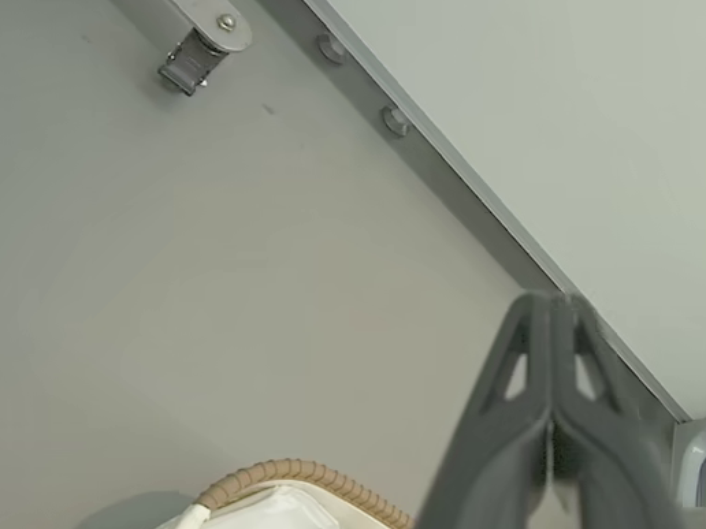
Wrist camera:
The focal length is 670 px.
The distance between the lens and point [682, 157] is sixty-four centimetres.
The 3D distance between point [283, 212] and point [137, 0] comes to twenty-three centimetres.
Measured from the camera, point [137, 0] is seventy centimetres away.
